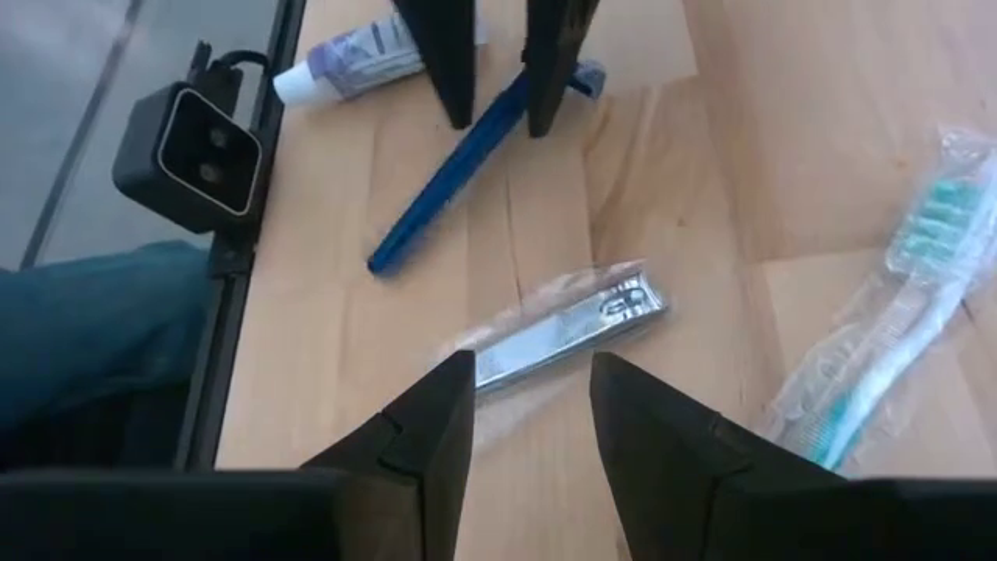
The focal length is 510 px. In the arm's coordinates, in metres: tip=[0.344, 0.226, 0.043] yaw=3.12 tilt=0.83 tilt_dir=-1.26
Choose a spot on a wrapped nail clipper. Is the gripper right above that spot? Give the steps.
Wrapped nail clipper: pixel (564, 326)
Spot straight below the gripper: (589, 413)
Error right in the picture ≈ -0.005 m
Error up in the picture ≈ 0.028 m
Picture right, in the arm's axes = (cos(yaw), sin(yaw)) = (cos(3.12), sin(3.12)) = (-1.000, 0.022)
Picture up, in the arm's axes = (-sin(yaw), cos(yaw)) = (-0.022, -1.000)
Move = error right × picture right + error up × picture up = -0.005 × (-1.000, 0.022) + 0.028 × (-0.022, -1.000) = (0.004, -0.028) m
New position = tip + move = (0.344, 0.226) + (0.004, -0.028) = (0.348, 0.198) m
Length of the move = √(0.004² + (-0.028)²) = 0.028 m
Lined up (within 0.02 m)? 0.028 ≥ 0.02, so no
